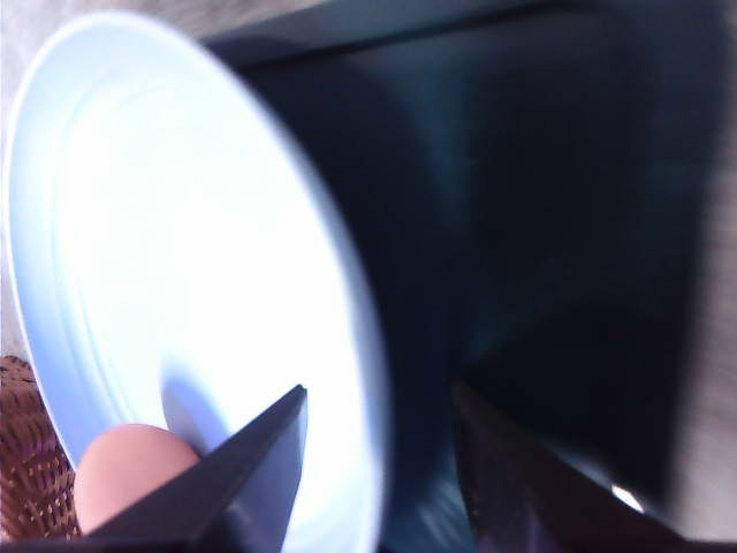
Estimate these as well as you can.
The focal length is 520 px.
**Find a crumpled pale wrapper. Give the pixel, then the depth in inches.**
There isn't a crumpled pale wrapper in this view.

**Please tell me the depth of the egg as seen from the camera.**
Maybe 7.1 inches.

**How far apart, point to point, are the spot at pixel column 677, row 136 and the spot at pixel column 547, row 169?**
0.9 inches

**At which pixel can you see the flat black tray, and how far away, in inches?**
column 553, row 230, 4.0 inches

